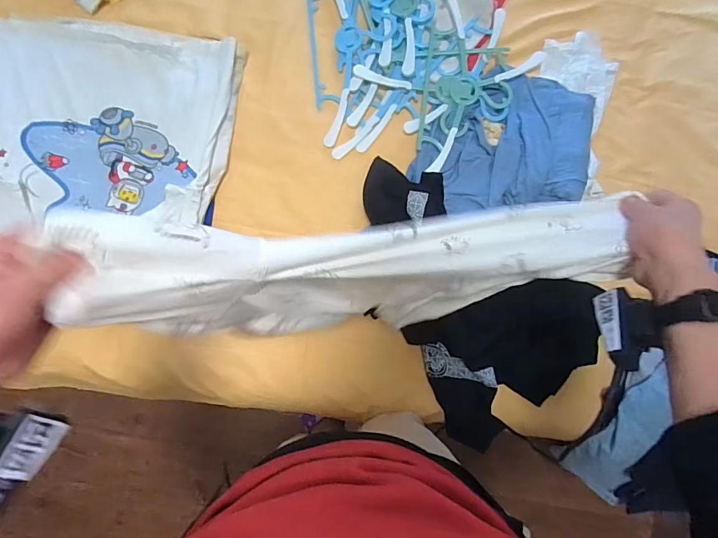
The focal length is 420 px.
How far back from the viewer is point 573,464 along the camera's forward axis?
795 millimetres

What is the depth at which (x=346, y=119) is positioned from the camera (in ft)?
2.574

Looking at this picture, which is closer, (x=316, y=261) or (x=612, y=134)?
(x=316, y=261)

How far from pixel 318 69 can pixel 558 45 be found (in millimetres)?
464

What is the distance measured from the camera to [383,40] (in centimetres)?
77.7

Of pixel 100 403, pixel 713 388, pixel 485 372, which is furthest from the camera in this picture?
pixel 100 403

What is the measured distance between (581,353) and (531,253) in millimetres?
412

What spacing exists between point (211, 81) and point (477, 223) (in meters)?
0.592

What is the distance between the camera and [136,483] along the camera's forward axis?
1168mm

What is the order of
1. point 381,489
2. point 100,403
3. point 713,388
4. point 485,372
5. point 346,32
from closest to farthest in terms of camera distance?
point 381,489 → point 713,388 → point 485,372 → point 346,32 → point 100,403

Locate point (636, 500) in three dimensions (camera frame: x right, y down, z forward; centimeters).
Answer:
(50.6, 42.3, 77.3)

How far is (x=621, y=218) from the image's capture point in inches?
17.52

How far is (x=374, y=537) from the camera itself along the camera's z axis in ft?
0.728

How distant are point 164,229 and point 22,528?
133.2cm

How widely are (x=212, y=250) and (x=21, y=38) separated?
28.91 inches

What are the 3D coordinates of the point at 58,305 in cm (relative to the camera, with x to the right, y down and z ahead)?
(-20.2, 2.5, 28.4)

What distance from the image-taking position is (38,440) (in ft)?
0.886

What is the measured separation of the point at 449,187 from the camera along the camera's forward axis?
0.769 m

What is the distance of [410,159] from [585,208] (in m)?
0.381

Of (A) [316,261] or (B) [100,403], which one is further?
(B) [100,403]

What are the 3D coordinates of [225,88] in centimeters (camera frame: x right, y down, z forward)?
(-24.0, -32.5, 76.0)

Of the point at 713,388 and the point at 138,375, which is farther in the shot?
the point at 138,375

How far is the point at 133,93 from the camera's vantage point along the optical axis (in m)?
0.757
